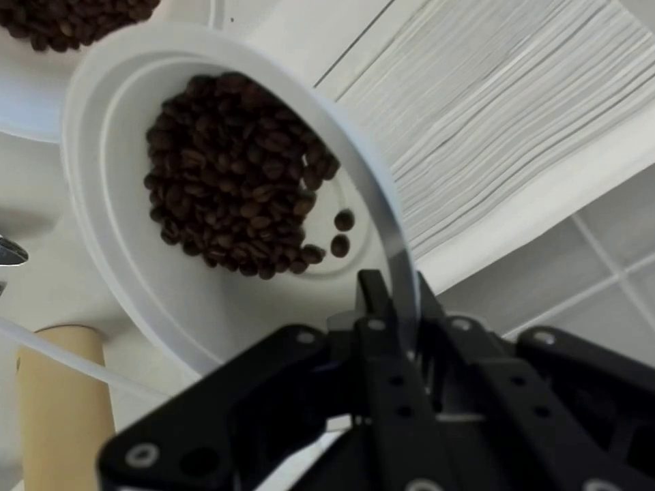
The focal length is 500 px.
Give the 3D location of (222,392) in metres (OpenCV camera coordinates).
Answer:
(-0.021, 0.029, 0.098)

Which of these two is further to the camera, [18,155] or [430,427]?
[18,155]

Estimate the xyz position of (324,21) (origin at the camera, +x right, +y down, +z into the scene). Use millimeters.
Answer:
(-3, -150, 337)

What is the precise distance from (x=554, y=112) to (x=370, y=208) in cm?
19.7

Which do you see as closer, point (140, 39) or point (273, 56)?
point (140, 39)

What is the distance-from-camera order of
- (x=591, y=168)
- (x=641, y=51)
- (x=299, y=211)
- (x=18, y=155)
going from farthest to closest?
(x=18, y=155) → (x=591, y=168) → (x=641, y=51) → (x=299, y=211)

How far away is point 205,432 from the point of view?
8.8 centimetres

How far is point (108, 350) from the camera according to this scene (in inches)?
25.37

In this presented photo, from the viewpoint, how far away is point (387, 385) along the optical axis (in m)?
0.096

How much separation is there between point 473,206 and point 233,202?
163mm

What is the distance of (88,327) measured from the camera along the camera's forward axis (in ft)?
1.880

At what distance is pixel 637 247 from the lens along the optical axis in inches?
14.09

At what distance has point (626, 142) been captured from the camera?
0.273m

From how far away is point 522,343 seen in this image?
12.2cm

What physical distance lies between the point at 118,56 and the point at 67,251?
0.340 metres

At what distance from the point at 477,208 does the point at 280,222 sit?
150 mm

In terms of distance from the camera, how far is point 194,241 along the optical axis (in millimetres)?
227

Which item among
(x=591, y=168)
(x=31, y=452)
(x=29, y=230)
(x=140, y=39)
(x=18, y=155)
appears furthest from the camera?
(x=31, y=452)

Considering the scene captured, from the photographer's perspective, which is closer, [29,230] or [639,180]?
[639,180]

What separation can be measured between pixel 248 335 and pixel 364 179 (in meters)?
0.122

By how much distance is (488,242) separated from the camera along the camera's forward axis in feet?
1.093

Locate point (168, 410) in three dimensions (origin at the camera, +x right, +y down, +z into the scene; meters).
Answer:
(-0.030, 0.031, 0.093)

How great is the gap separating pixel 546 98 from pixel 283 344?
243 millimetres
